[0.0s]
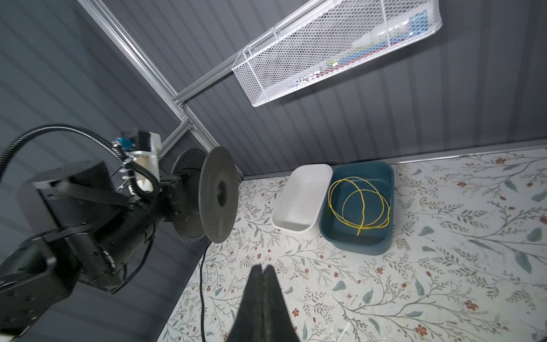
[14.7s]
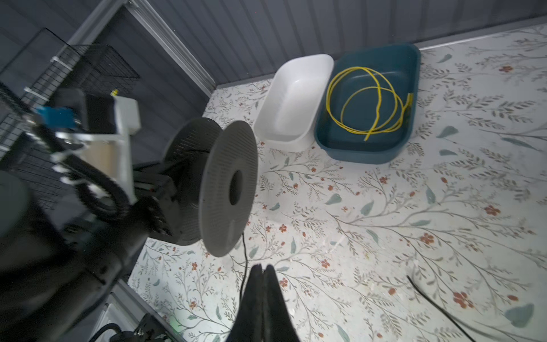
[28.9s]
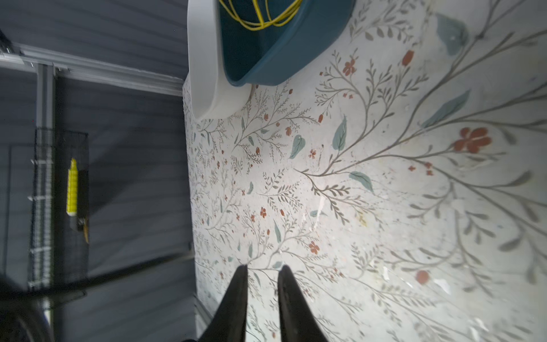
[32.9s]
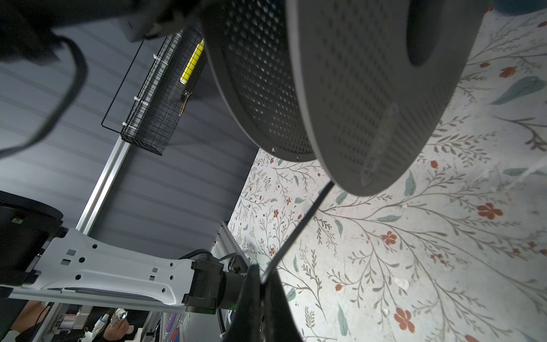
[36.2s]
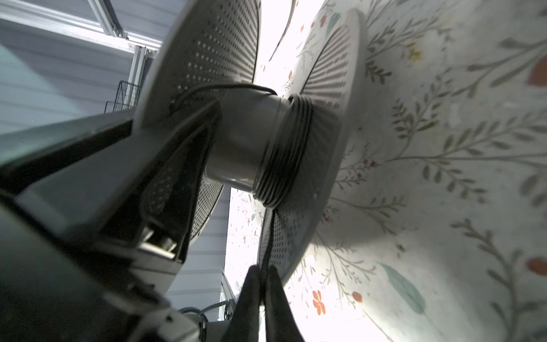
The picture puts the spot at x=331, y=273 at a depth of 15.1 cm.
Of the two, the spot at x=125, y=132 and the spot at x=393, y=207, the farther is the spot at x=393, y=207.
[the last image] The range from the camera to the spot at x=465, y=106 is 8.3 cm.
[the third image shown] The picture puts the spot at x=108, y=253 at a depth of 58.0 cm.
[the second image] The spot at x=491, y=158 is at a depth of 29.9 cm.
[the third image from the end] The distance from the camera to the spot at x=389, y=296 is 15.9 cm.
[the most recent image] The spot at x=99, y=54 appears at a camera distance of 67.4 cm.
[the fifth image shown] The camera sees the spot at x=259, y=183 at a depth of 13.3 cm.
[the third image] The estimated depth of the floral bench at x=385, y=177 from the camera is 15.8 cm.
